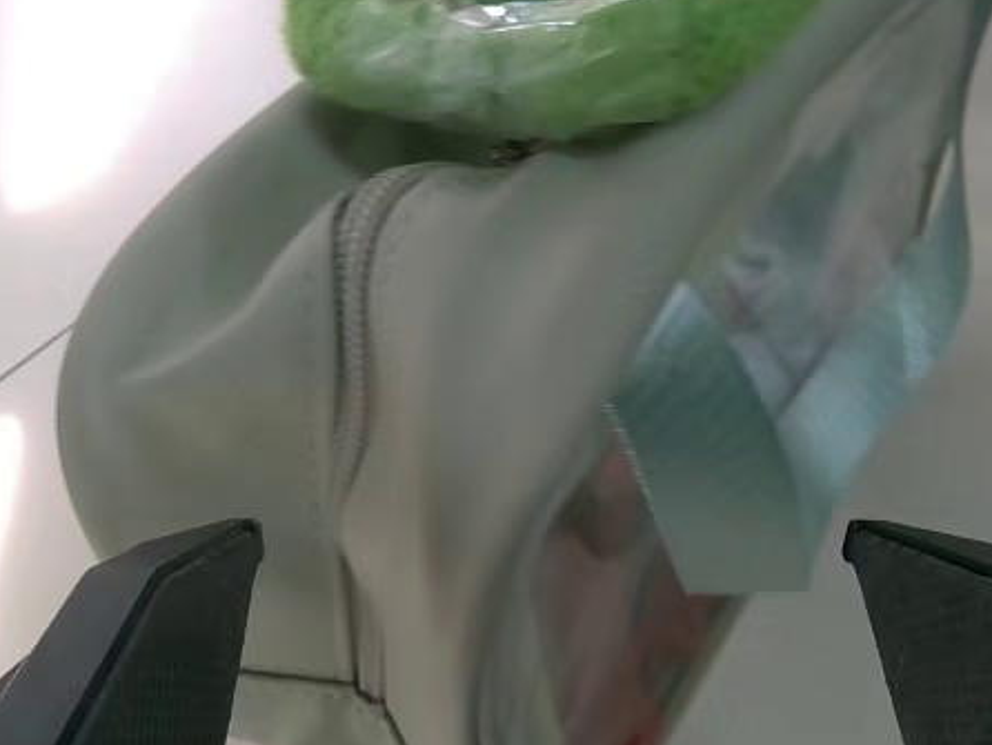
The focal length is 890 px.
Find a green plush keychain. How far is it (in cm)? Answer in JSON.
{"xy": [523, 45], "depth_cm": 11.0}
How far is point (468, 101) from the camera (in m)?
0.12
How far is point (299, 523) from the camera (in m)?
0.13
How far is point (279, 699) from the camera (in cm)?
15.9
